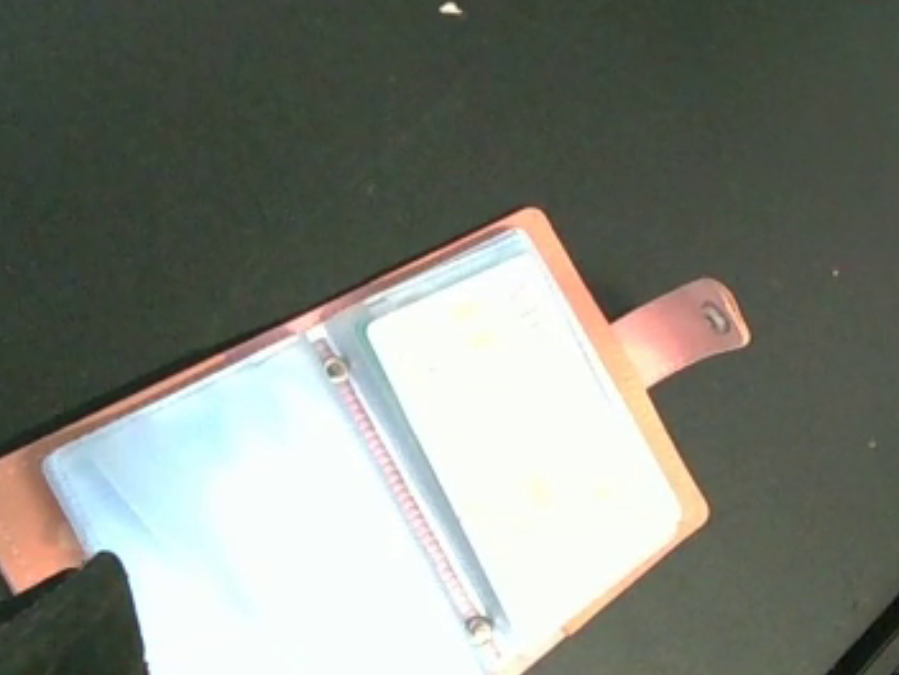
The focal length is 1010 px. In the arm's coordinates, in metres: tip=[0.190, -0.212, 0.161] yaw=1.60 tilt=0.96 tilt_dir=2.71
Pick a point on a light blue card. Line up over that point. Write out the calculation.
Light blue card: pixel (261, 604)
Where the gripper would land: (232, 653)
Gap right in the picture ≈ 0.004 m
Gap up in the picture ≈ 0.010 m
Picture right, in the arm's axes = (cos(yaw), sin(yaw)) = (cos(1.60), sin(1.60)) = (-0.029, 1.000)
Picture up, in the arm's axes = (-sin(yaw), cos(yaw)) = (-1.000, -0.029)
Move = gap right × picture right + gap up × picture up = 0.004 × (-0.029, 1.000) + 0.010 × (-1.000, -0.029) = (-0.010, 0.004) m
New position = tip + move = (0.190, -0.212) + (-0.010, 0.004) = (0.180, -0.208) m
Length of the move = √((-0.010)² + 0.004²) = 0.011 m
Lined up to begin with (within 0.02 m)? 0.011 < 0.02, so yes
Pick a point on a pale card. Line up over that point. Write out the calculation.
Pale card: pixel (529, 428)
Where the gripper would land: (232, 653)
Gap right in the picture ≈ 0.067 m
Gap up in the picture ≈ 0.057 m
Picture right, in the arm's axes = (cos(yaw), sin(yaw)) = (cos(1.60), sin(1.60)) = (-0.029, 1.000)
Picture up, in the arm's axes = (-sin(yaw), cos(yaw)) = (-1.000, -0.029)
Move = gap right × picture right + gap up × picture up = 0.067 × (-0.029, 1.000) + 0.057 × (-1.000, -0.029) = (-0.059, 0.065) m
New position = tip + move = (0.190, -0.212) + (-0.059, 0.065) = (0.131, -0.147) m
Length of the move = √((-0.059)² + 0.065²) = 0.088 m
Lined up to begin with (within 0.02 m)? 0.088 ≥ 0.02, so no
